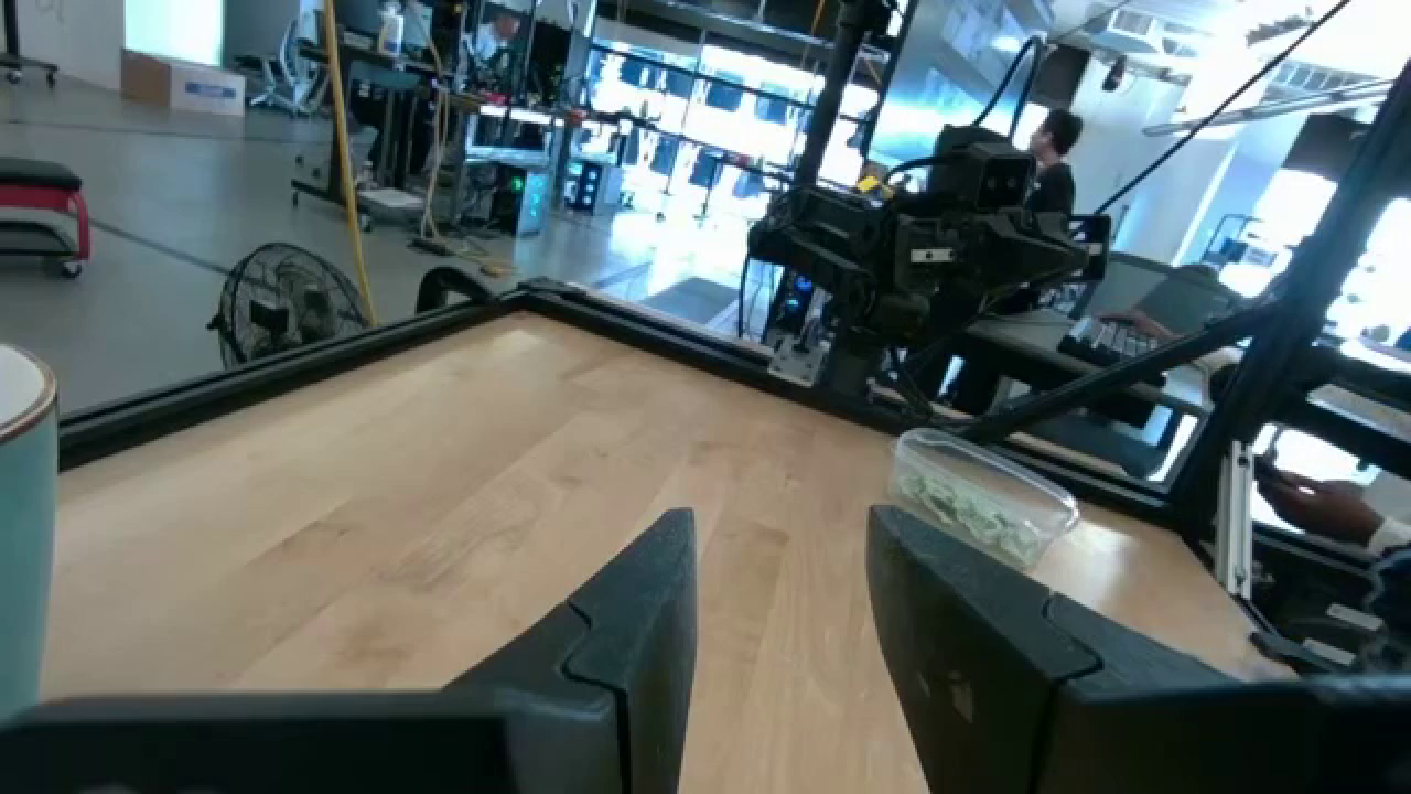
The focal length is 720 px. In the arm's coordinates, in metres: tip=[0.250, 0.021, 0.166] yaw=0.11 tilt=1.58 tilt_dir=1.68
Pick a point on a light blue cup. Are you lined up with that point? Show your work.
Light blue cup: at (27, 378)
Where the gripper would land, going straight down: below the picture
Error right in the picture ≈ -0.199 m
Error up in the picture ≈ 0.100 m
Picture right, in the arm's axes = (cos(yaw), sin(yaw)) = (cos(0.11), sin(0.11)) = (0.994, 0.110)
Picture up, in the arm's axes = (-sin(yaw), cos(yaw)) = (-0.110, 0.994)
Move = error right × picture right + error up × picture up = -0.199 × (0.994, 0.110) + 0.100 × (-0.110, 0.994) = (-0.209, 0.078) m
Target = tip + move = (0.250, 0.021) + (-0.209, 0.078) = (0.041, 0.099) m
Length of the move = √((-0.209)² + 0.078²) = 0.223 m
Lined up (within 0.02 m)? 0.223 ≥ 0.02, so no
